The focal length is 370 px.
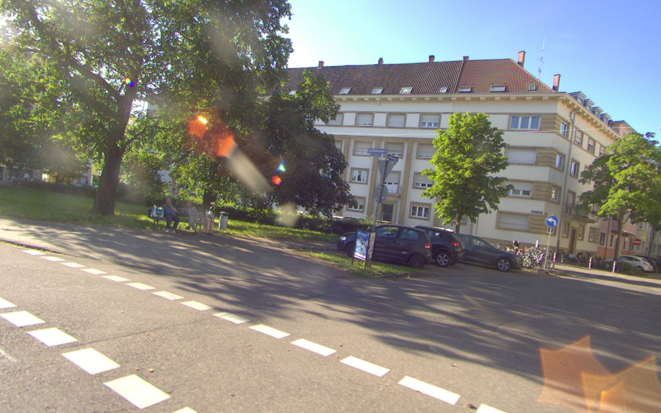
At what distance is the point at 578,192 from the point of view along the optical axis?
3967 centimetres

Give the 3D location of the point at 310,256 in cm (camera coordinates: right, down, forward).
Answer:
(-71, 168, 1284)

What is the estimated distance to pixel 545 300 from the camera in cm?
1007

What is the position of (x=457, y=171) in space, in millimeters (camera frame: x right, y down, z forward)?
(8220, -2159, 24092)

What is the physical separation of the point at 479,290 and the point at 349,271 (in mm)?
3787

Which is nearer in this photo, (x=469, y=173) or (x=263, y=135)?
(x=263, y=135)

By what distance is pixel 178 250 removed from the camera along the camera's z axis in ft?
33.6

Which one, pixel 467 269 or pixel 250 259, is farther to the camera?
pixel 467 269

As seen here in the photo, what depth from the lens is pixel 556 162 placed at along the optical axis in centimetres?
3616

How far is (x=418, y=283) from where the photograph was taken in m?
10.6

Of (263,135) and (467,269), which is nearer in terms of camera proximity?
(467,269)

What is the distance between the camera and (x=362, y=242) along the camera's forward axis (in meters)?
11.9

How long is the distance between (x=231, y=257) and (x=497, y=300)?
23.2 feet

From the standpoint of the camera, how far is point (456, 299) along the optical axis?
846 cm

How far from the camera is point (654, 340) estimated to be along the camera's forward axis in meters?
6.94

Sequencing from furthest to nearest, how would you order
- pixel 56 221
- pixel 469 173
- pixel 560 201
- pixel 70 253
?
pixel 560 201, pixel 469 173, pixel 56 221, pixel 70 253

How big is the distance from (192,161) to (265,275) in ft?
45.3

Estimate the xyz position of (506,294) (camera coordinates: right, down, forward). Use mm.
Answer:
(4945, 2369, 10311)

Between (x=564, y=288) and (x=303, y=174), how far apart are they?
11.7 meters

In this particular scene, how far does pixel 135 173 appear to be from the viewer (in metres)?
22.4

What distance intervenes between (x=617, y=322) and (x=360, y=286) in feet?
19.0

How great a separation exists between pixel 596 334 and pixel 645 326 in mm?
2649

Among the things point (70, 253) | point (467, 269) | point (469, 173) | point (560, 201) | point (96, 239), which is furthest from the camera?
point (560, 201)
